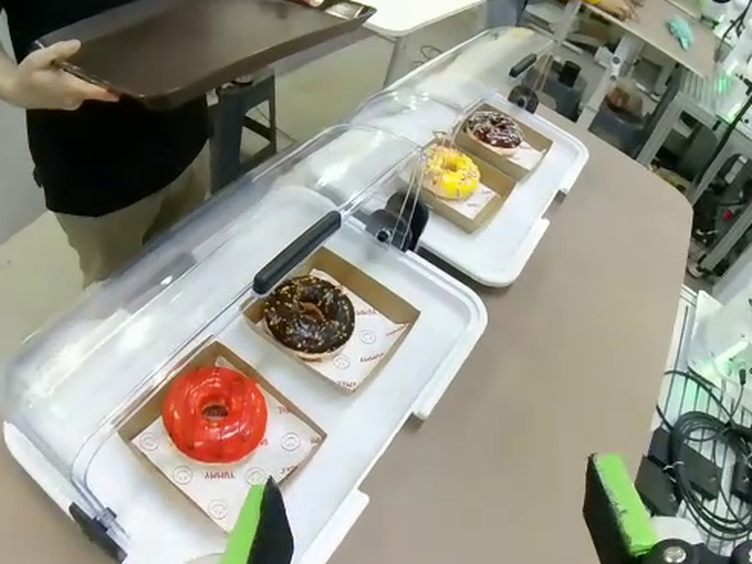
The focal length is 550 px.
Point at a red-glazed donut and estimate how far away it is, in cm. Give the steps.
Location: (214, 410)
Endpoints: (162, 414), (266, 414)
Size in pixels = 266 − 162 = 104 px
Actual size ≈ 9.6 cm
Depth = focal length × actual size ÷ size in pixels = 550 × 9.6 ÷ 104 = 50.8 cm
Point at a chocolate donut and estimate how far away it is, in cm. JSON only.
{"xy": [311, 317], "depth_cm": 59.2}
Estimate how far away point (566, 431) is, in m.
0.68
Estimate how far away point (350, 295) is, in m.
0.66
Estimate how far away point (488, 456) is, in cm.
60.8
